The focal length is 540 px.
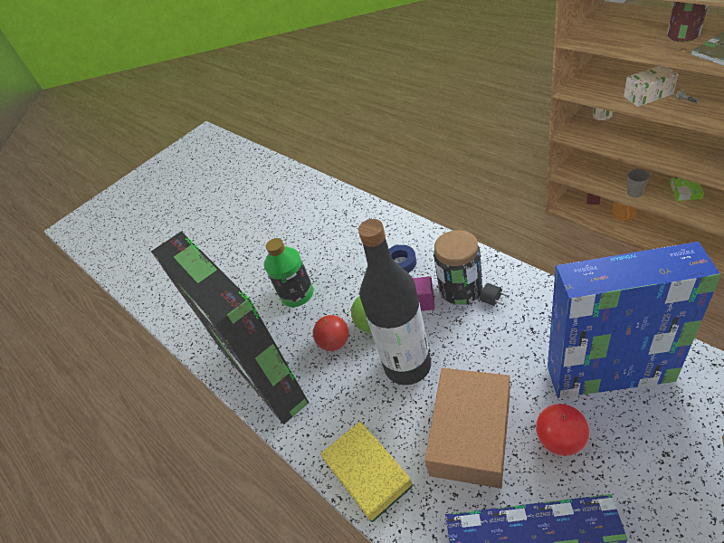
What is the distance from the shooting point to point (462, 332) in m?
0.88

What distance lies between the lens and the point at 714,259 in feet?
5.92

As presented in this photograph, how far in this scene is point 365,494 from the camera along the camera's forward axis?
2.320 feet

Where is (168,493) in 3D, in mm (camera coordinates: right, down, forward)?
(-591, 680, 1659)

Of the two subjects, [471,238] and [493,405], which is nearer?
[493,405]

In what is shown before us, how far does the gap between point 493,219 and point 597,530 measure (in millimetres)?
1632

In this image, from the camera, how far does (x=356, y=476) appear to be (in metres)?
0.72

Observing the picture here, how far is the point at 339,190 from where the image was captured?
1.19 metres

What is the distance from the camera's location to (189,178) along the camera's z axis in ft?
4.39

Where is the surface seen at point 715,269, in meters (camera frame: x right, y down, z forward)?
(0.385, -0.002, 0.591)

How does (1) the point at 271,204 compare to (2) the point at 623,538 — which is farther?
(1) the point at 271,204

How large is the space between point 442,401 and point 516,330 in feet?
0.64

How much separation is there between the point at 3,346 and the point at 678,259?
248.7cm

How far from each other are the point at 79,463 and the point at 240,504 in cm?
61.7

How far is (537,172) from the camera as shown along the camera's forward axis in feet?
7.47

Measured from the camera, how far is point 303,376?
88.3 cm

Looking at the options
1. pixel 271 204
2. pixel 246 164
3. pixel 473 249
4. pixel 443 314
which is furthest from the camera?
pixel 246 164

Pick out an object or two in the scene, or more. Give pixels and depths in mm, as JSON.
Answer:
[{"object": "box", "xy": [627, 318], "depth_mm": 636}, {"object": "charger", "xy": [491, 294], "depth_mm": 885}, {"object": "bottle", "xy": [288, 273], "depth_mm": 924}]
